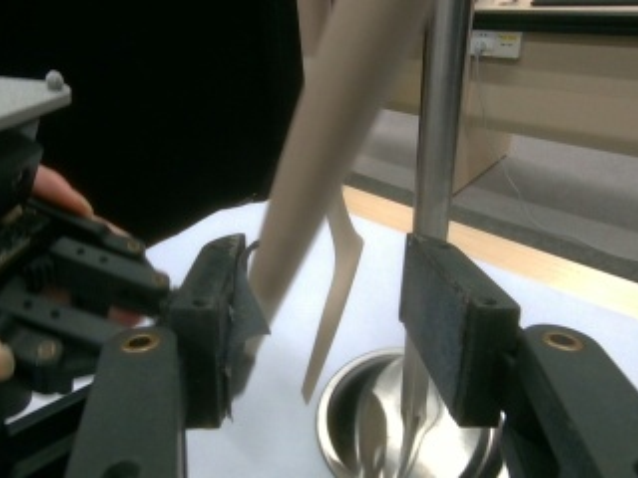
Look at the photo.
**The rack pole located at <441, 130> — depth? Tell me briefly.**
Roughly 8.0 inches from the viewpoint.

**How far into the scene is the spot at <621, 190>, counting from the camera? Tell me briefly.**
It's 76.6 inches away.

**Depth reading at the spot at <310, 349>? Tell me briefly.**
Maybe 15.8 inches.

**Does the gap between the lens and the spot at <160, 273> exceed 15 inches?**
No.

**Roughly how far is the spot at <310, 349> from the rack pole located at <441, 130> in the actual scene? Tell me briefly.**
They're about 10.2 inches apart.

